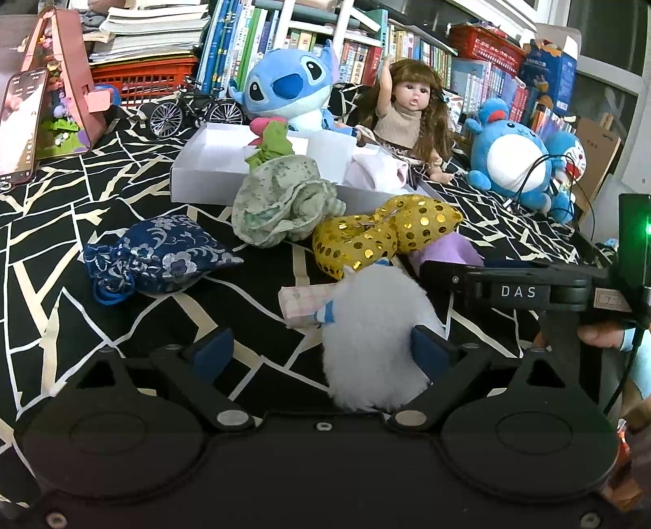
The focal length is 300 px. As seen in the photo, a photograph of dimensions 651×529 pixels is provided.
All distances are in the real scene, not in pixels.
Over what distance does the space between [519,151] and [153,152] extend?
27.29 inches

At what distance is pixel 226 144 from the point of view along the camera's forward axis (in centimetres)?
43.9

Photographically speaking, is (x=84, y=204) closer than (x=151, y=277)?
No

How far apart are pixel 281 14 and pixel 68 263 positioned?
21.44 inches

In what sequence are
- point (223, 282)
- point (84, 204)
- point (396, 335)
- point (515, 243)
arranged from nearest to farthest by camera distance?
point (396, 335)
point (223, 282)
point (84, 204)
point (515, 243)

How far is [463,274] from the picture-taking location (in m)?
0.183

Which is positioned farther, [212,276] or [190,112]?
[190,112]

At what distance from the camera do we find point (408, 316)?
0.145 metres

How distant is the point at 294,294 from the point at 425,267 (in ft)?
0.331

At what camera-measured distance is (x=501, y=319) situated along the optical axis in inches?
9.16

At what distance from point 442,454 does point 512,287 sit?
133 millimetres

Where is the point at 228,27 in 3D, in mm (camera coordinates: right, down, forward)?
(-173, -413, 413)

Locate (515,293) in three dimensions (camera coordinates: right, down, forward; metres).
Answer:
(0.108, 0.020, 0.146)

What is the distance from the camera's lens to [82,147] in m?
0.331

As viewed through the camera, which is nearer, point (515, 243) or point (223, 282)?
point (223, 282)

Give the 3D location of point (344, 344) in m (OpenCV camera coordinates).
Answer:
(0.010, 0.041, 0.138)

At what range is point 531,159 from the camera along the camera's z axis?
525 mm

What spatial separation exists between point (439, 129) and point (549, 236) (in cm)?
30.6

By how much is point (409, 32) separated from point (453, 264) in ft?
2.151

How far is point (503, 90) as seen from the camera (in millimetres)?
656

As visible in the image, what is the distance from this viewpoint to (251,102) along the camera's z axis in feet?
1.455

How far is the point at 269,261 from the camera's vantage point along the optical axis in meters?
0.225

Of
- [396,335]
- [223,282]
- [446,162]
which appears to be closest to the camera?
[396,335]
